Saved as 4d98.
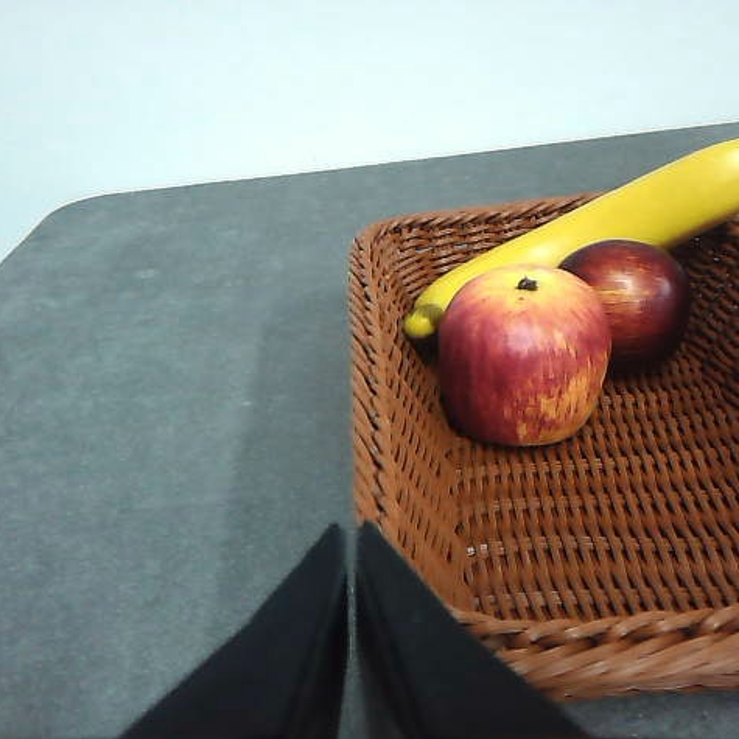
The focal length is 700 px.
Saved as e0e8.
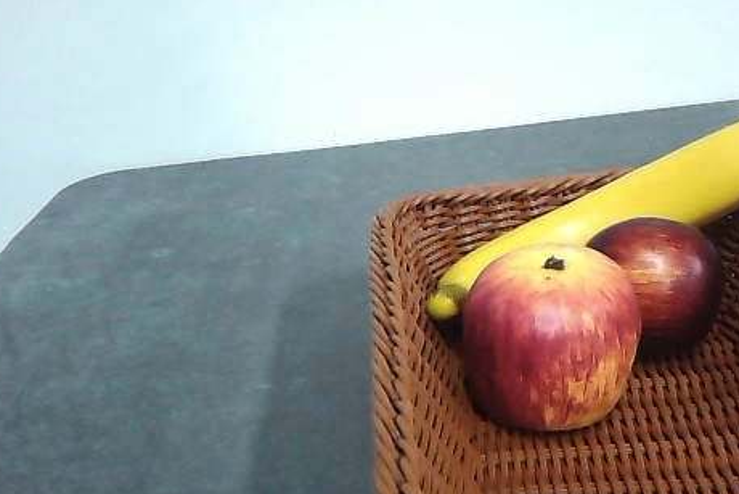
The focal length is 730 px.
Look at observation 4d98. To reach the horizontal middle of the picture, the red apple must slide left.
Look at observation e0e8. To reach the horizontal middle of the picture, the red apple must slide left.
